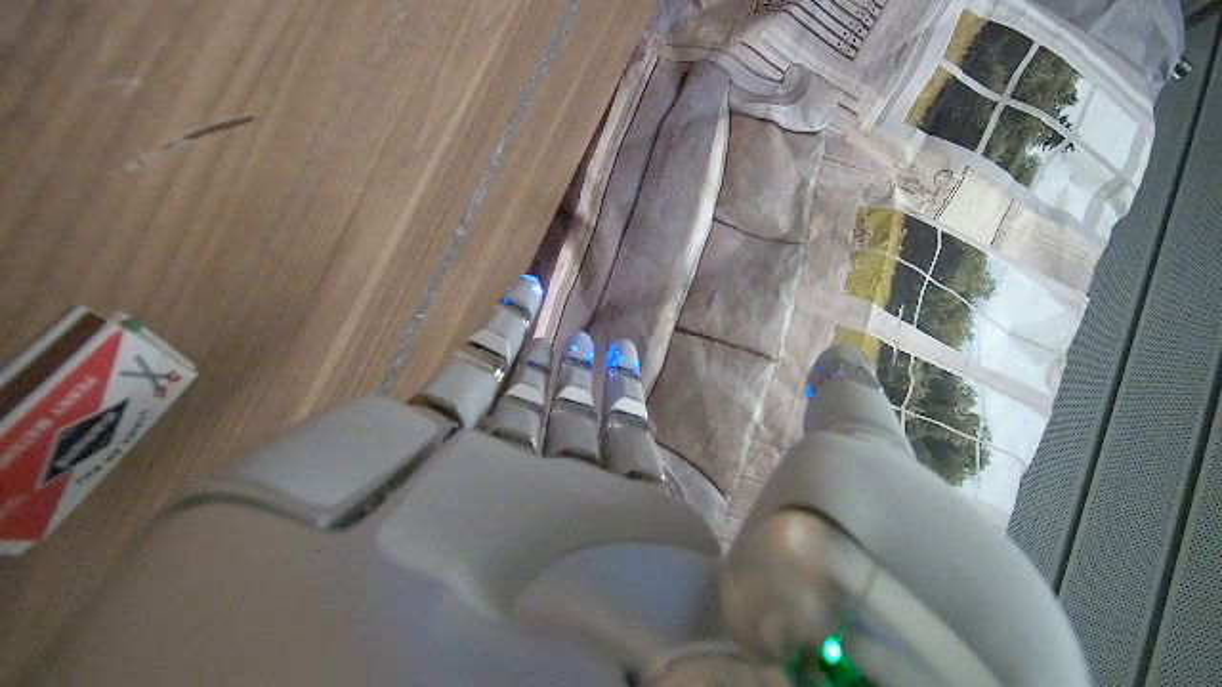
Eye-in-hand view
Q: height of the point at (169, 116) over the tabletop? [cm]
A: about 0.0 cm
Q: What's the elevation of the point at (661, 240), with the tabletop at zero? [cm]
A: about 14.8 cm
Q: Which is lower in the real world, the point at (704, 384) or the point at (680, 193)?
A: the point at (680, 193)
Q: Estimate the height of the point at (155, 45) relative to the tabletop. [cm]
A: about 0.0 cm
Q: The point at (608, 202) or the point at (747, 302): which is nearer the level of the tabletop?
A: the point at (608, 202)
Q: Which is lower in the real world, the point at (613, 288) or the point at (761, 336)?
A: the point at (613, 288)
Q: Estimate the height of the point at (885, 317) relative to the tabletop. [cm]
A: about 46.9 cm
